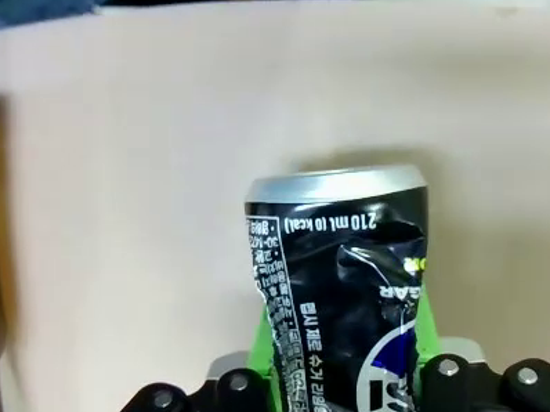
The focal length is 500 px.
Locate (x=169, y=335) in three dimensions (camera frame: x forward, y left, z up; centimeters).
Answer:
(19.3, 4.2, -5.1)

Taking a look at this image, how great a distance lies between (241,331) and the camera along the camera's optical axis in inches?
7.20

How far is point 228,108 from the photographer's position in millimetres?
174

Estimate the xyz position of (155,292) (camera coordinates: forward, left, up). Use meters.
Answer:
(0.192, 0.047, -0.034)

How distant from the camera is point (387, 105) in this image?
15.7cm

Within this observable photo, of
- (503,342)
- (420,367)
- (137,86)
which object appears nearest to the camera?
(420,367)

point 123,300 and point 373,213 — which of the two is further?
point 123,300

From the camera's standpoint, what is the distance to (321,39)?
0.162 m

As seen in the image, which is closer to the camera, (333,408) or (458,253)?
(333,408)

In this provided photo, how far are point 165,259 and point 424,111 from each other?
109 mm

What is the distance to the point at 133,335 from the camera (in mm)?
199

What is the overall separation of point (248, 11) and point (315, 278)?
0.101 meters

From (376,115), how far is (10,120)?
0.535 feet

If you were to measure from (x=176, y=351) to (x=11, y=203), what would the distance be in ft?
0.339

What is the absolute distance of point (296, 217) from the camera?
0.388ft

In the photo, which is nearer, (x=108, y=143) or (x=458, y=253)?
(x=458, y=253)

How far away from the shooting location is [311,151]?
16.7 cm

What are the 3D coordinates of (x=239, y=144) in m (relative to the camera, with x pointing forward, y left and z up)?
(0.174, 0.012, 0.021)

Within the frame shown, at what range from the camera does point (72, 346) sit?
0.211 meters

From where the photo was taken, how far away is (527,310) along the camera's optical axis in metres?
0.151

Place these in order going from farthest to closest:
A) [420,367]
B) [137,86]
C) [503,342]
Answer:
[137,86] → [503,342] → [420,367]

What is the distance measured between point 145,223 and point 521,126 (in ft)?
0.455

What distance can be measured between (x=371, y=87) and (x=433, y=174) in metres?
0.035
